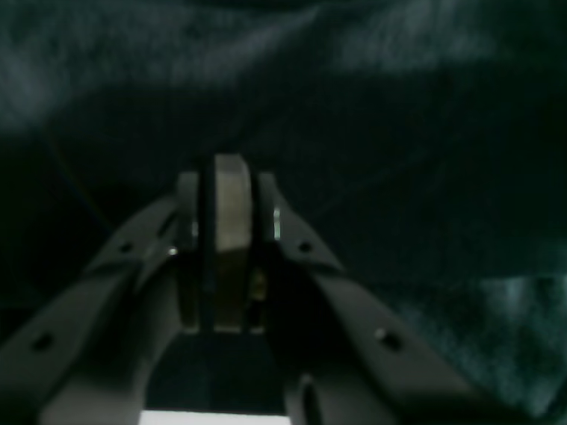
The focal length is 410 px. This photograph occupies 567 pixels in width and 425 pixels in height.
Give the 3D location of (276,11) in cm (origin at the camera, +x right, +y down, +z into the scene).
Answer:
(-0.3, -7.0, 14.1)

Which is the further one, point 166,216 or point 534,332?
point 534,332

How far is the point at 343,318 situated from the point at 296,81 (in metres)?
0.095

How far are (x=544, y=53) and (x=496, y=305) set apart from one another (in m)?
0.089

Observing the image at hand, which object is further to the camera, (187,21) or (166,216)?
(187,21)

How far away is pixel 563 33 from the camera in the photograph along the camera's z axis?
0.155m

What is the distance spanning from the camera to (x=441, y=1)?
0.149 meters

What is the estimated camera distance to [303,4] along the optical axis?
0.466 ft

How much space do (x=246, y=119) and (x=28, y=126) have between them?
0.073 meters

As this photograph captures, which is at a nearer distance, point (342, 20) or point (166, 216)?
point (166, 216)

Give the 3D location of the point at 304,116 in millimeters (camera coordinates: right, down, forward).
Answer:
(6, -33, 141)

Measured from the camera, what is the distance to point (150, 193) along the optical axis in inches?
5.16

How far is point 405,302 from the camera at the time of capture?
0.140 m

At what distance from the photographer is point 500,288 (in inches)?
5.73

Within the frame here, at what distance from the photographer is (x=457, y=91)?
5.93 inches

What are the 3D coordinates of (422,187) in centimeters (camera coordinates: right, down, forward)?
(4.6, -0.8, 14.6)

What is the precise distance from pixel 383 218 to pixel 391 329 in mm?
77

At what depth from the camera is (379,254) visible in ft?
0.458

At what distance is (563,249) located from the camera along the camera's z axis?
14.9 cm

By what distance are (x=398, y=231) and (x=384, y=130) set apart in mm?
35

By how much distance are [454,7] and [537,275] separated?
95 millimetres
